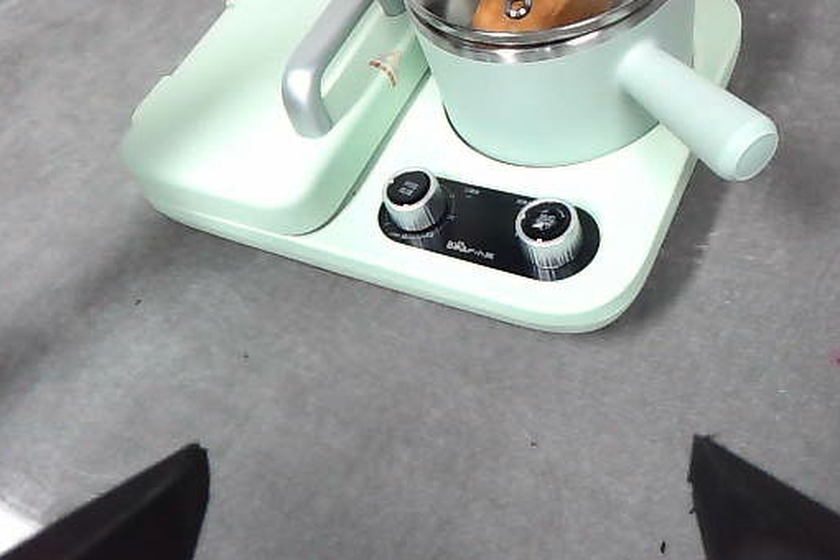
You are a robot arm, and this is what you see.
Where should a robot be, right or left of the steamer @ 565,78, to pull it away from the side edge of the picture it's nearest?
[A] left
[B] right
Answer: A
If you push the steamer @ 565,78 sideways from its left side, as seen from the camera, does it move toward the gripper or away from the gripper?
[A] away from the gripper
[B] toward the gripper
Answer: A
